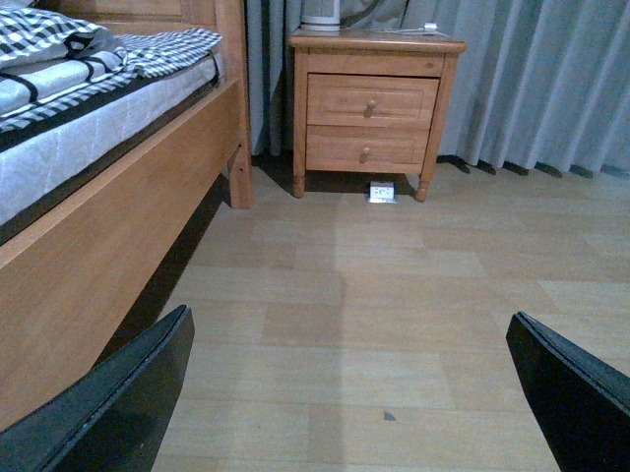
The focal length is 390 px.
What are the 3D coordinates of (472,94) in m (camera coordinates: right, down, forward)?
(0.587, -0.548, 1.457)

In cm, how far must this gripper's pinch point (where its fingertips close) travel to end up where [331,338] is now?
71.2

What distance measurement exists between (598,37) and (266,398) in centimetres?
157.8

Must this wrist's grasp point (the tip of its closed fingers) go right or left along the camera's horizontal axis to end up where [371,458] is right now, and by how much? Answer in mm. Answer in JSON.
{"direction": "right", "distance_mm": 76}

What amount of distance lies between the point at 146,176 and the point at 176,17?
0.587 meters

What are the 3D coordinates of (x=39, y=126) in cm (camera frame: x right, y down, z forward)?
(-26.1, -11.0, 36.9)

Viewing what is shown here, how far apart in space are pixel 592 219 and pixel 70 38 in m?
1.438

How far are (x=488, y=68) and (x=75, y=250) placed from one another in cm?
146.3

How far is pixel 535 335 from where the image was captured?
0.089 metres

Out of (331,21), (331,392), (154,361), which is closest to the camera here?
(154,361)

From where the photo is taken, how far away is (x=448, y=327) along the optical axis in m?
0.825

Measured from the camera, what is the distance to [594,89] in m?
1.396

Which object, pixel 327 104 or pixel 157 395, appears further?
pixel 327 104

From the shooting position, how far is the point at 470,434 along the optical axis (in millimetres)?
618

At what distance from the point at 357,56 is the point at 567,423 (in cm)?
115.2

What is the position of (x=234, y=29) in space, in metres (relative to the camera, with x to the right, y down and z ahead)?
(-0.200, -0.533, 0.977)

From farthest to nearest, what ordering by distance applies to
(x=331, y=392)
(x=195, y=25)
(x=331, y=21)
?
(x=331, y=21), (x=195, y=25), (x=331, y=392)

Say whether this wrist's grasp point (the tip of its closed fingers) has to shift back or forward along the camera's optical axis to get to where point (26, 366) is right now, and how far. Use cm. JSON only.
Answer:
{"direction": "forward", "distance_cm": 22.9}

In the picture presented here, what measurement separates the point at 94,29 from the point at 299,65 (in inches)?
27.58

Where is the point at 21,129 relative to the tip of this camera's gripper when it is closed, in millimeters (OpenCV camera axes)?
(-271, -122, 246)

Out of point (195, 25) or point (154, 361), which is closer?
point (154, 361)

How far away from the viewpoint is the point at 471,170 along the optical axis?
1.592m

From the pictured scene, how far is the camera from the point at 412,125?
3.883 ft

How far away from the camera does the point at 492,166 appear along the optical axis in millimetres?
1615

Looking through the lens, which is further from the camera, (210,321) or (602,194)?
(602,194)

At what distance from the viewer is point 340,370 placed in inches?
28.52

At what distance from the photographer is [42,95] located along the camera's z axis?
1.258 ft
